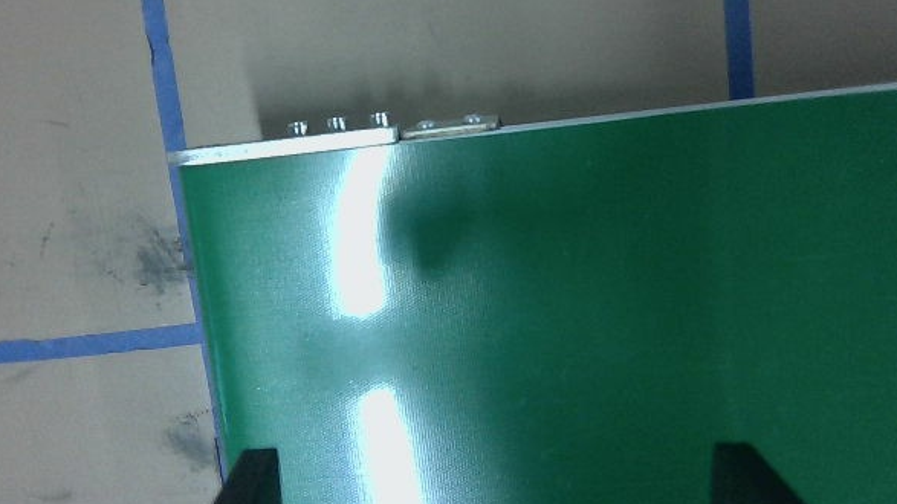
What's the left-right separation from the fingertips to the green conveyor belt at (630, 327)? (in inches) From here, 2.1 inches right.
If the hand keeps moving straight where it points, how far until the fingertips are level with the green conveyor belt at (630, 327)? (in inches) 3.1 inches ahead.
